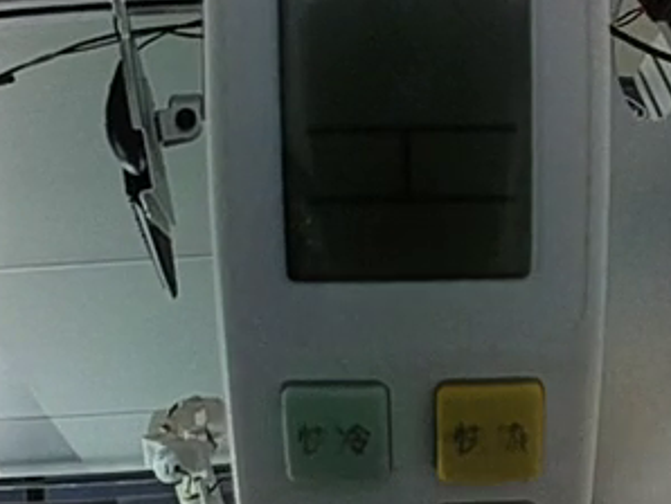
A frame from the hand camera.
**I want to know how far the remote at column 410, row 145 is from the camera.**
0.063 metres

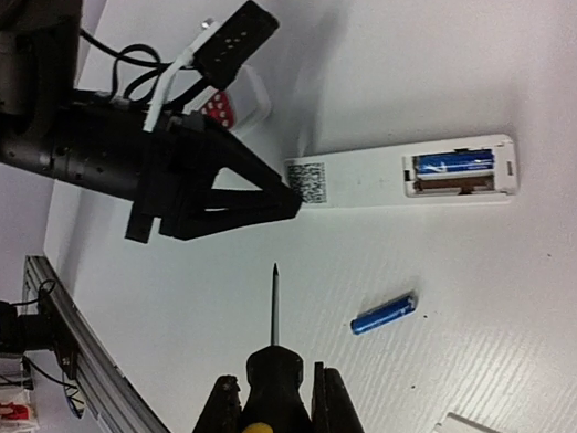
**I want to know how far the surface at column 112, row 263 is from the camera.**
0.450 metres

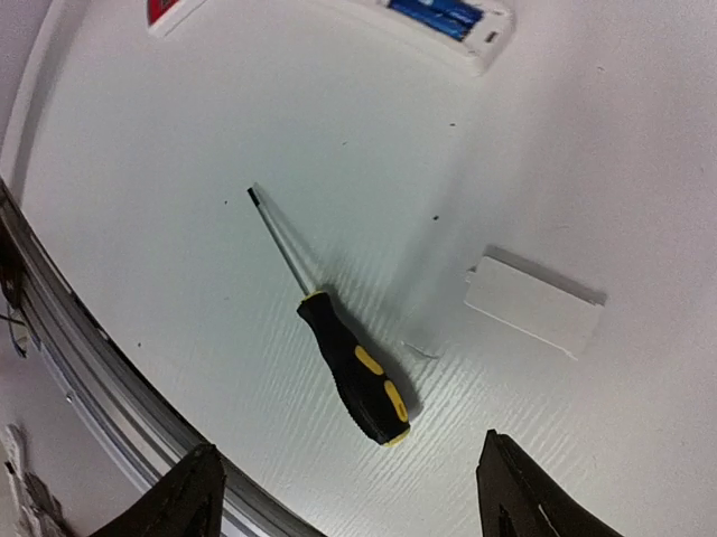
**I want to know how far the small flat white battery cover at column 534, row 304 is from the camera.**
0.158 metres

